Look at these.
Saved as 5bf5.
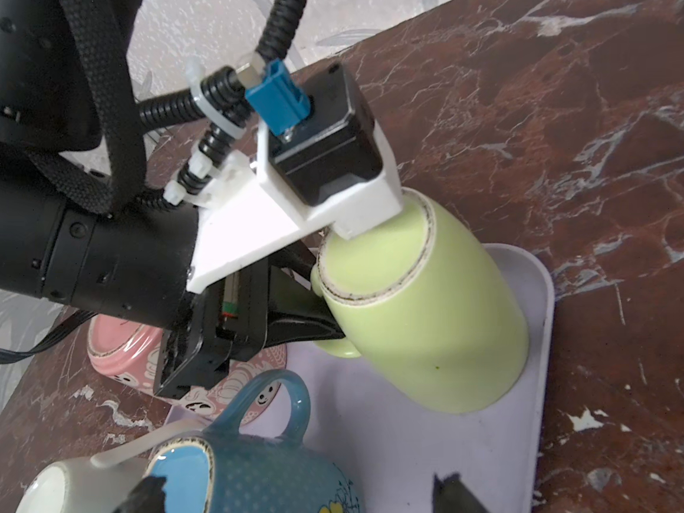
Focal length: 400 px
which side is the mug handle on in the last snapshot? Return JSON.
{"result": "left"}
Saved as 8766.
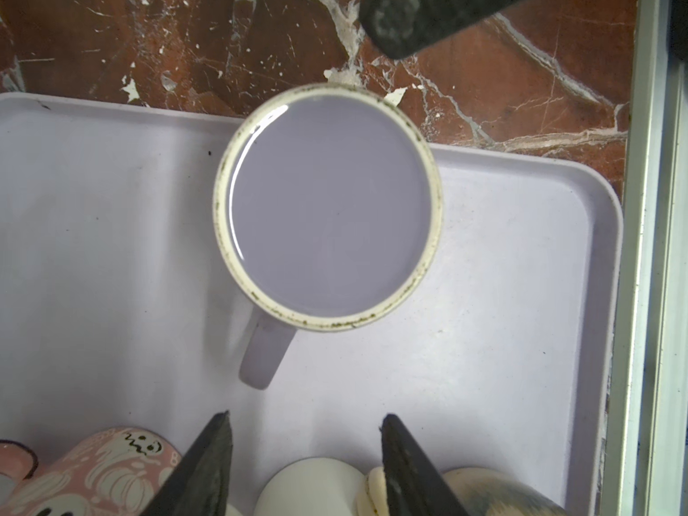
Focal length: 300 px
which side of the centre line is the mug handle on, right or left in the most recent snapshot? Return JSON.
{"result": "left"}
